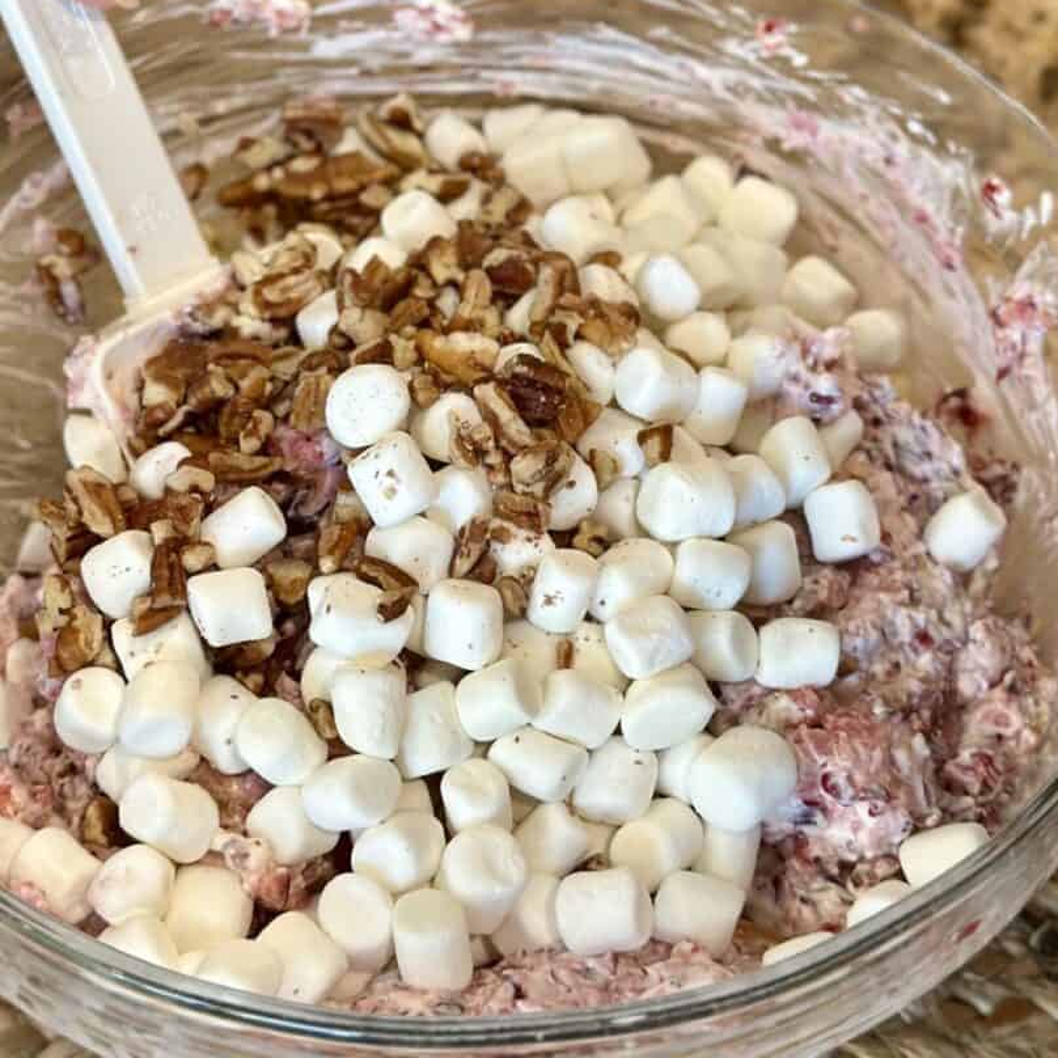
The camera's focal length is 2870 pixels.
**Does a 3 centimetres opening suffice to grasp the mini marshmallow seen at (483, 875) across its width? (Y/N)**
Y

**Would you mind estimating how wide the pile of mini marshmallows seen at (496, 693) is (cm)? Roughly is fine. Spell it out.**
sixteen centimetres

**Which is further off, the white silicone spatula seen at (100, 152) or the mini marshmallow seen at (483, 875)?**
the white silicone spatula

